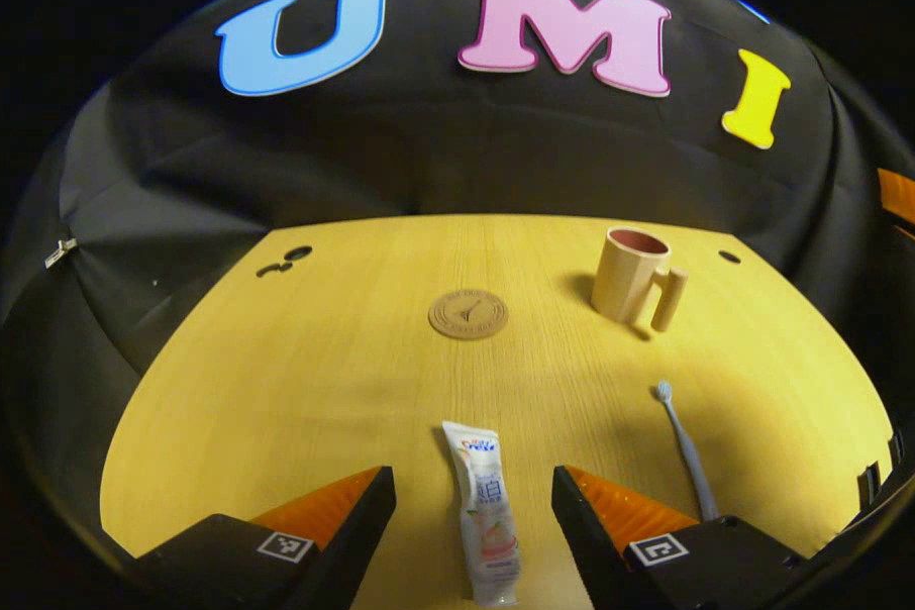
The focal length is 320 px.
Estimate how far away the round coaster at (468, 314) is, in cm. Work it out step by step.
Actual size ≈ 9.4 cm
Edge pixels: (427, 315), (508, 315)
Apparent size = 508 − 427 = 81 px
Depth = focal length × actual size / apparent size = 320 × 9.4 / 81 = 37.1 cm
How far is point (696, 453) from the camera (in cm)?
22.1
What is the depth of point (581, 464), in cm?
23.5
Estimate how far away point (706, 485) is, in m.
0.196
